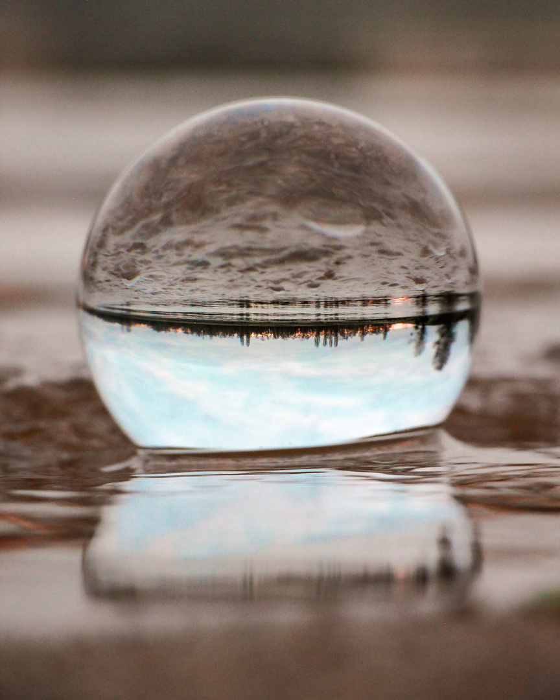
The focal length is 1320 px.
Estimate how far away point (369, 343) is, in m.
0.26
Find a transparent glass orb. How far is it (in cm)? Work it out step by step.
Position in the image: (278, 282)
Endpoints: (79, 299), (477, 269)
Span in pixels = √((477 − 79)² + (299 − 269)²) = 399 px
Physical span ≈ 7.9 cm
Depth = focal length × physical span ÷ span in pixels = 1320 × 7.9 ÷ 399 = 26.1 cm
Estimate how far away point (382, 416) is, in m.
0.26
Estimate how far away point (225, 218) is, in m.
0.26
